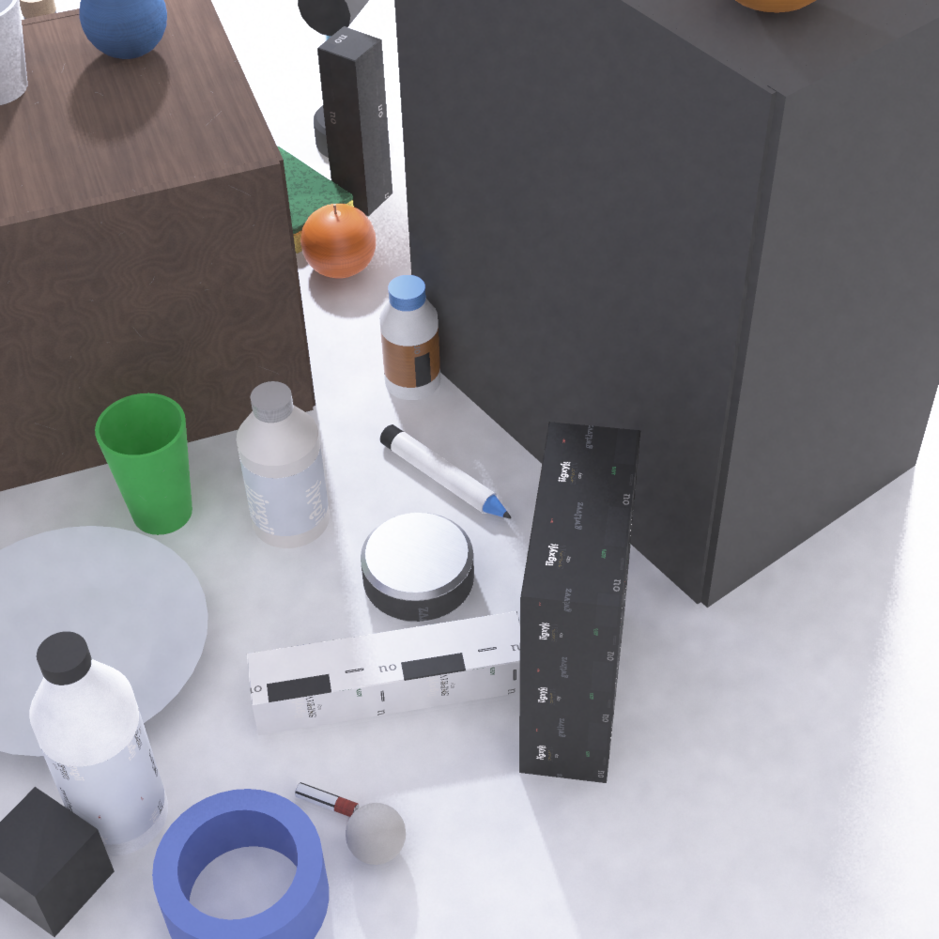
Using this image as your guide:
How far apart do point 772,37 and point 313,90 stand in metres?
0.845

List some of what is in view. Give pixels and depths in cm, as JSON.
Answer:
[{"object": "box", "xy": [385, 672], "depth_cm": 108.6}, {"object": "plate", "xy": [100, 602], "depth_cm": 117.8}]

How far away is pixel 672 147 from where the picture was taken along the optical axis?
0.928m

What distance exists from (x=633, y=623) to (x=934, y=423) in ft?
1.094

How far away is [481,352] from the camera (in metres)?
1.263

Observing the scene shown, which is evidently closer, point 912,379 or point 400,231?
point 912,379

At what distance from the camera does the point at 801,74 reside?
0.846 metres

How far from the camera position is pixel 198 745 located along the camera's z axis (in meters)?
1.096

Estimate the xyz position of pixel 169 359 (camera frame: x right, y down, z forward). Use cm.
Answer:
(-23.6, -8.7, 122.3)

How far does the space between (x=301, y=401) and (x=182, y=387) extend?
0.349 feet

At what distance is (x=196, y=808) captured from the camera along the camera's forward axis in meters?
1.008

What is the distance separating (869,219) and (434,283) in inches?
16.17

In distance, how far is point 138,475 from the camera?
3.815 feet

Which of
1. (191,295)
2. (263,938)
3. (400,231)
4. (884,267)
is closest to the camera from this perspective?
(263,938)

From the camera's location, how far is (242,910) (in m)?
1.011

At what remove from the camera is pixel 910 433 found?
121.4cm

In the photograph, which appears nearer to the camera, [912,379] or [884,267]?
[884,267]

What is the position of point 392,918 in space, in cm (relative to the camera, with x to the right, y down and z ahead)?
(-5.0, 29.1, 100.5)
